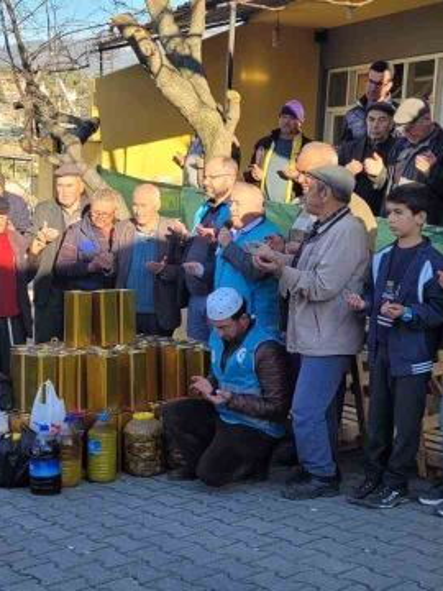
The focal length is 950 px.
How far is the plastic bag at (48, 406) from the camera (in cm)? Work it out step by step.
Endpoints: (47, 379), (47, 429)
Real size ≈ 29.6 cm
Apparent size = 429 - 379 = 50 px
Distance from the camera = focal length × real size / apparent size = 950 × 29.6 / 50 = 562.4 cm
